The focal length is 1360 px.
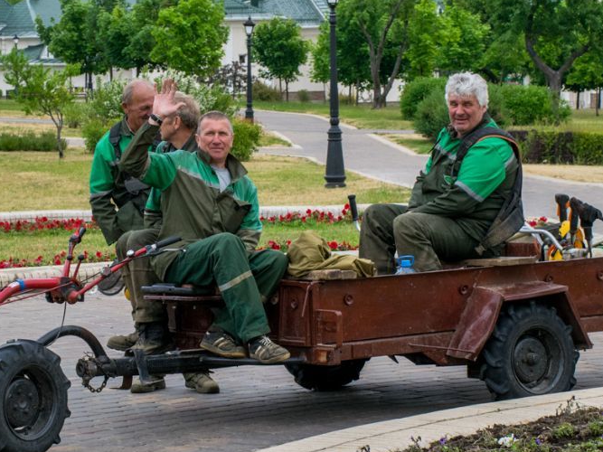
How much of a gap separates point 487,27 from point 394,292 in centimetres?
7166

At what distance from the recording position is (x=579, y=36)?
68.0 m

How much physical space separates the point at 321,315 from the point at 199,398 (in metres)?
1.57

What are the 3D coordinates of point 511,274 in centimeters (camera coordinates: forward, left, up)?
(778, -118, -27)

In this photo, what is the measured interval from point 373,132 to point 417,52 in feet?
93.1

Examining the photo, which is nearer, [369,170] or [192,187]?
[192,187]

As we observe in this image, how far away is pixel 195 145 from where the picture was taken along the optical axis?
801cm

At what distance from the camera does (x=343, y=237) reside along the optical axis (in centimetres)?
1683

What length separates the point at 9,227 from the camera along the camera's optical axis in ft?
58.0

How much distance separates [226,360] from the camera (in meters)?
7.31

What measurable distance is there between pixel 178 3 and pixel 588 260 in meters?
61.5

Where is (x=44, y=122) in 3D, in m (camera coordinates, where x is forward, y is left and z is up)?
(48.95, 9.35, 3.77)

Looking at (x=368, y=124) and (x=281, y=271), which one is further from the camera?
(x=368, y=124)

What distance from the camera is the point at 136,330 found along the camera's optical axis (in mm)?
7822

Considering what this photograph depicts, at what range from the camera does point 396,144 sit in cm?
4044

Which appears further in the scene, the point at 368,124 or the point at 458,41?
the point at 458,41

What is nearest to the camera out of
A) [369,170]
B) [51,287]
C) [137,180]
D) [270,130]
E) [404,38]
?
[51,287]

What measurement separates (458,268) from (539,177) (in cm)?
2030

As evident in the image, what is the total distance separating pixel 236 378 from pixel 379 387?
1.00 metres

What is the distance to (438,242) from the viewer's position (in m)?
7.74

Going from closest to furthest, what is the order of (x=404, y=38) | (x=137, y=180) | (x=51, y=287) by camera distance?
1. (x=51, y=287)
2. (x=137, y=180)
3. (x=404, y=38)

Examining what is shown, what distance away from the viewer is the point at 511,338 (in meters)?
7.53

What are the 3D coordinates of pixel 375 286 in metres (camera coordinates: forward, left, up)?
(7.35, -0.40, -0.32)
